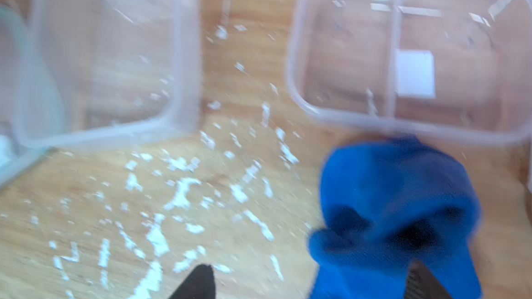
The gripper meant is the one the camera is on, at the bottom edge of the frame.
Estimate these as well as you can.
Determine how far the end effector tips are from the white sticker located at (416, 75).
0.244 m.

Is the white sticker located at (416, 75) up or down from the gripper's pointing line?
Down.

